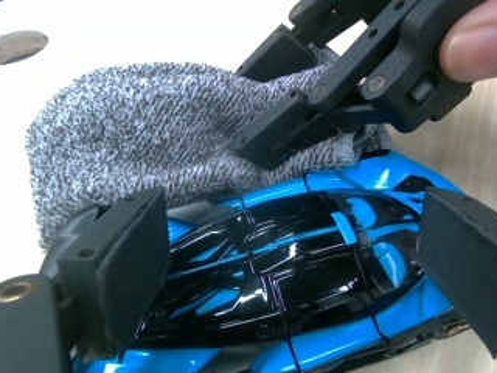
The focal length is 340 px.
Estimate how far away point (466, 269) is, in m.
0.072
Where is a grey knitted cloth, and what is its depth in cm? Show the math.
Location: (142, 146)
Edges: (179, 63), (214, 192)
Span in the image = √((214 − 179)² + (192 − 63)²) = 134 px
Real span ≈ 4.7 cm
Distance from the camera = focal length × real span / span in the image = 340 × 4.7 / 134 = 11.9 cm
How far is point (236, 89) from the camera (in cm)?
12.0
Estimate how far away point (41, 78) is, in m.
0.217
